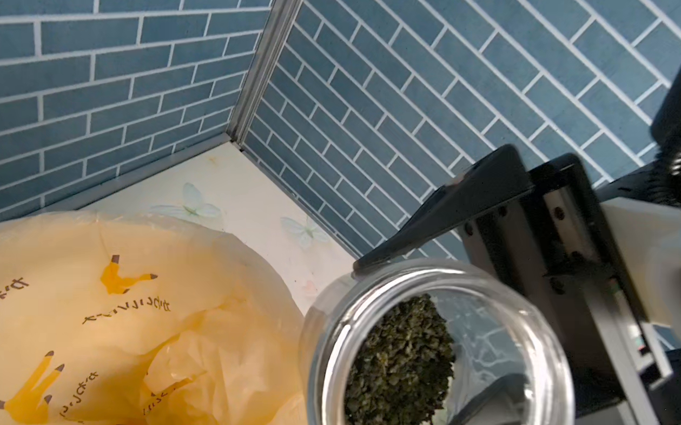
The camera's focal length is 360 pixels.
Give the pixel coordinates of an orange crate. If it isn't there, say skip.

skip

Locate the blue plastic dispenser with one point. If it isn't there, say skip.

skip

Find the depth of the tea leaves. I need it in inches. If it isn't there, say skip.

6.1 inches or so.

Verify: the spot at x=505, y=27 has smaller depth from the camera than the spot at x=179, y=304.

no

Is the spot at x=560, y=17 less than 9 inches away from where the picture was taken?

no

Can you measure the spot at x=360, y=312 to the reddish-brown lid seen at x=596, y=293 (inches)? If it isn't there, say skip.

skip

